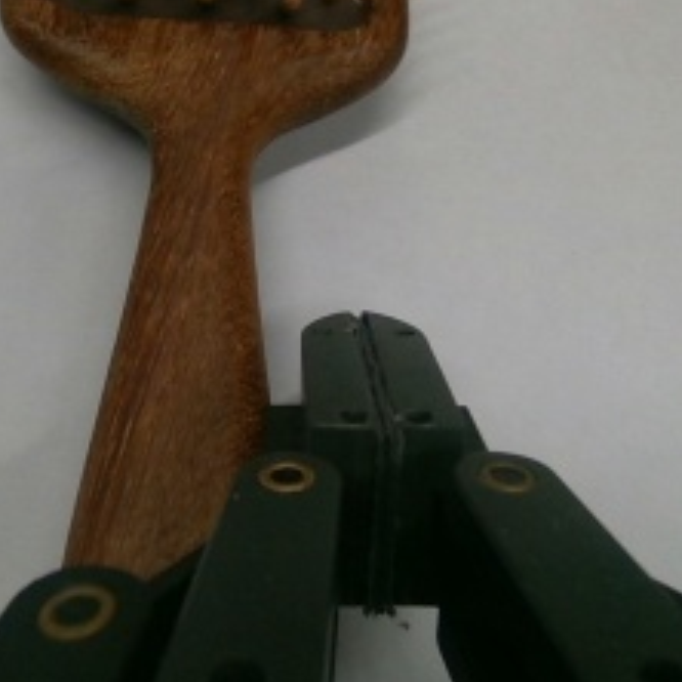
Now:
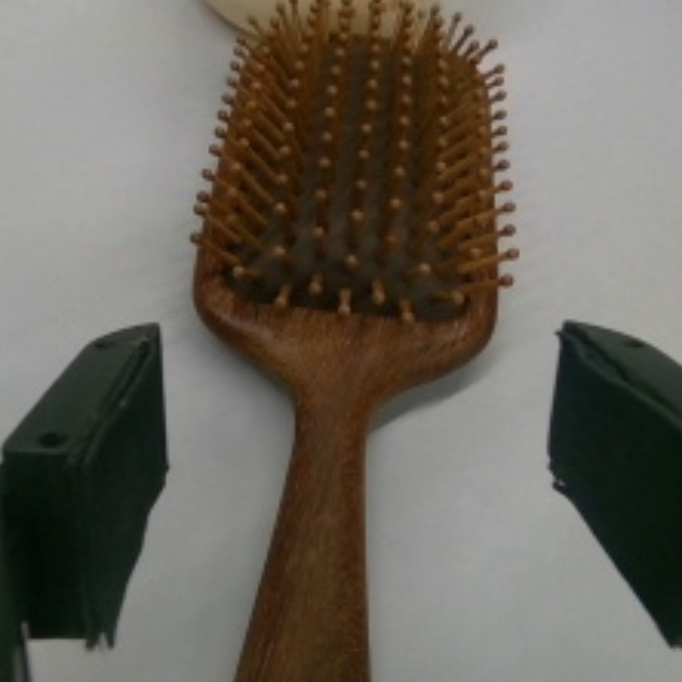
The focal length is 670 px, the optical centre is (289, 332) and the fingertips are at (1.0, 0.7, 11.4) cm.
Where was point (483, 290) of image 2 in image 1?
out of view
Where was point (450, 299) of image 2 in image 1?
out of view
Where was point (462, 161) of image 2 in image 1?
out of view
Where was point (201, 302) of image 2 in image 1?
[8, 17]
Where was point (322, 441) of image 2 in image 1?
[189, 170]
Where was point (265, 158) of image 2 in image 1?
out of view
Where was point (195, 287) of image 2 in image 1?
[0, 0]
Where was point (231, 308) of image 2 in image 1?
[52, 21]
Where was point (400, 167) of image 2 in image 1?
out of view
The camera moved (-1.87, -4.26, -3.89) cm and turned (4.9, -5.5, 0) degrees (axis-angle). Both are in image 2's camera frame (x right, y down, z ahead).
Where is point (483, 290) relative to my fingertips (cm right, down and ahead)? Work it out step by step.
Same point in image 1: out of view, so can't triangulate
Depth ≈ 17.8 cm
Right of the camera = (x - centre x) × depth / focal length = (483 - 289) × 17.8 / 670 = 5.2 cm
Down from the camera = (y - centre y) × depth / focal length = (290 - 332) × 17.8 / 670 = -1.1 cm
Offset = (right, down, depth) - fingertips = (5.2, -1.1, 17.8) - (1.0, 0.7, 11.4) = (4.2, -1.8, 6.4) cm
Between the fingers? no
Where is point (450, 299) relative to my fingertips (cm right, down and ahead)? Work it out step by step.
Same point in image 1: out of view, so can't triangulate
Depth ≈ 17.3 cm
Right of the camera = (x - centre x) × depth / focal length = (450 - 289) × 17.3 / 670 = 4.2 cm
Down from the camera = (y - centre y) × depth / focal length = (299 - 332) × 17.3 / 670 = -0.9 cm
Offset = (right, down, depth) - fingertips = (4.2, -0.9, 17.3) - (1.0, 0.7, 11.4) = (3.2, -1.6, 5.9) cm
Between the fingers? no
